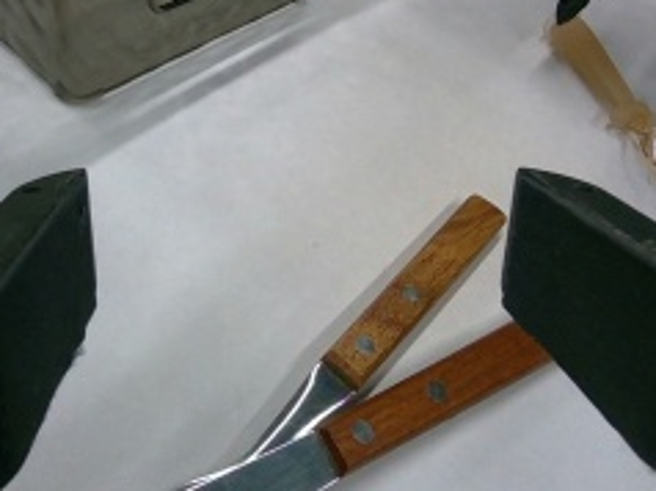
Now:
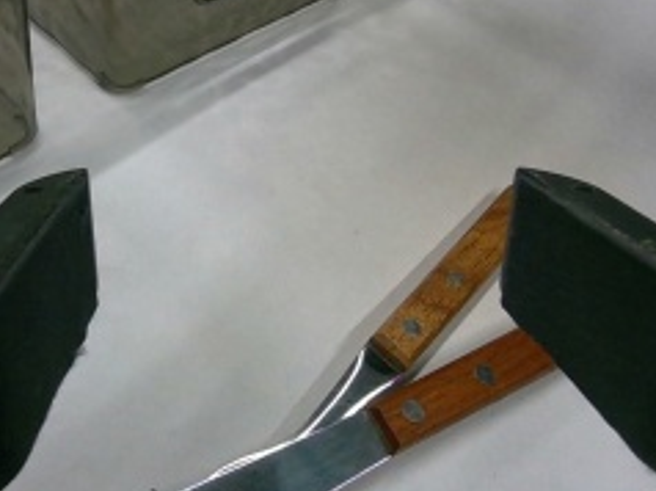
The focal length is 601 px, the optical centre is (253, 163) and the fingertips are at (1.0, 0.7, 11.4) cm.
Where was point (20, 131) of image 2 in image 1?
out of view
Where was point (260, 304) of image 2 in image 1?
[214, 322]
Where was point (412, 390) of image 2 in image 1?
[363, 410]
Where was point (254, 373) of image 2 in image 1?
[206, 394]
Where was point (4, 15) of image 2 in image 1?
out of view
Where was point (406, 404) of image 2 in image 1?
[356, 424]
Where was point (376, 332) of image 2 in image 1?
[329, 349]
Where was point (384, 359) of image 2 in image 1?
[337, 378]
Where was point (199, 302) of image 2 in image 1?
[152, 319]
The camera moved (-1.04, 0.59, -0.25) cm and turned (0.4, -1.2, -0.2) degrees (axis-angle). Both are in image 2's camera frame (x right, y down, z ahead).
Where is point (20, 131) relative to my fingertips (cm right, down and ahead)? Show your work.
In image 1: out of view, so can't triangulate
Depth: about 19.9 cm
Right of the camera = (x - centre x) * depth / focal length = (20 - 253) * 19.9 / 601 = -7.7 cm
Down from the camera = (y - centre y) * depth / focal length = (131 - 163) * 19.9 / 601 = -1.1 cm
From the fingertips = (right, down, depth) - fingertips = (-7.7, -1.1, 19.9) - (1.0, 0.7, 11.4) = (-8.7, -1.8, 8.5) cm
Would closing now pinch that exact spot? no
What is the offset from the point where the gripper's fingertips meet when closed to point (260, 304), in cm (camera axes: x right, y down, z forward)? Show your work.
In image 1: (214, 322)
Lens distortion: small
Corrected for the turn = (214, 322) rotated by (-0.4, 1.2, 0.2) degrees = (226, 326)
Disparity in x = 226 - 260 = -34 px
Pixels from centre = 226 - 253 = -27 px
Depth = (focal length * move right - pixels from centre * move ahead) / disparity = (601 * (-1.04) - (-27) * (-0.25)) / (-34) = (-625.04 - 6.75) / (-34) = -631.79 / (-34) = 18.6 cm
Right of the camera = (x - centre x) * depth / focal length = (260 - 253) * 18.6 / 601 = 0.2 cm
Down from the camera = (y - centre y) * depth / focal length = (304 - 163) * 18.6 / 601 = 4.4 cm
From the fingertips = (right, down, depth) - fingertips = (0.2, 4.4, 18.6) - (1.0, 0.7, 11.4) = (-0.8, 3.7, 7.2) cm
Would closing now pinch that exact spot? no
